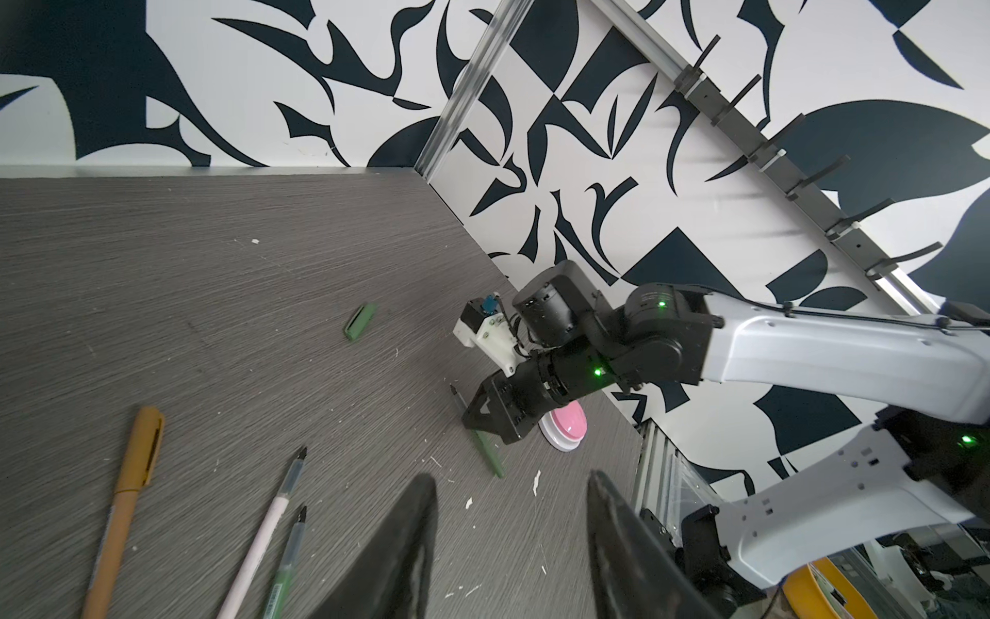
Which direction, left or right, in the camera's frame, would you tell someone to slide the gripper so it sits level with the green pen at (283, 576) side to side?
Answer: Left
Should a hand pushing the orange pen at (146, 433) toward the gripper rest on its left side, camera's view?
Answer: Yes
